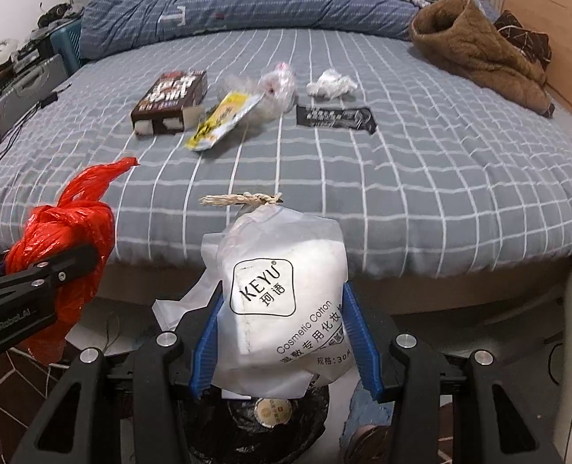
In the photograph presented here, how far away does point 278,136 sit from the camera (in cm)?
33.7

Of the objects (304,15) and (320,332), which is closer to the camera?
(320,332)

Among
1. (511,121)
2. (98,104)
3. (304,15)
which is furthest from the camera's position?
(304,15)

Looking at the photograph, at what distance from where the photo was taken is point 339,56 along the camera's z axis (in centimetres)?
59.9

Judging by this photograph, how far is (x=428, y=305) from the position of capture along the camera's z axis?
1.411 feet

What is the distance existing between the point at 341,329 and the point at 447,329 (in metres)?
0.75

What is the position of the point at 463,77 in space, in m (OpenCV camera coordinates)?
(0.488, -0.420, 0.540)

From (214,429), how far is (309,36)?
1.12m

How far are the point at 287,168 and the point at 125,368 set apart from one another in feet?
0.86

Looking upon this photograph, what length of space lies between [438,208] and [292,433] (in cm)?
44.3

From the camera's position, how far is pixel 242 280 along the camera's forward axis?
10.2cm

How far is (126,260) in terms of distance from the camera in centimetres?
29.5

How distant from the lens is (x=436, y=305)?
0.43m

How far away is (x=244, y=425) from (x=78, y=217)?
0.59m

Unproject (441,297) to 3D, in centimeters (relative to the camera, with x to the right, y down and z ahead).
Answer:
(26.5, 11.5, 40.1)

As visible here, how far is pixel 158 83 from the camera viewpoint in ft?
1.29

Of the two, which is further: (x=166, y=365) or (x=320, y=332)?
(x=320, y=332)

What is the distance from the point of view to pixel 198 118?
0.37 m

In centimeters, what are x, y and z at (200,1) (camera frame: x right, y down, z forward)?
(-32.8, -86.3, 70.9)

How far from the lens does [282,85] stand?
1.239ft

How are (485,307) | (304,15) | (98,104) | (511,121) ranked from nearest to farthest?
(511,121)
(98,104)
(485,307)
(304,15)

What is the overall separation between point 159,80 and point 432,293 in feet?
1.95
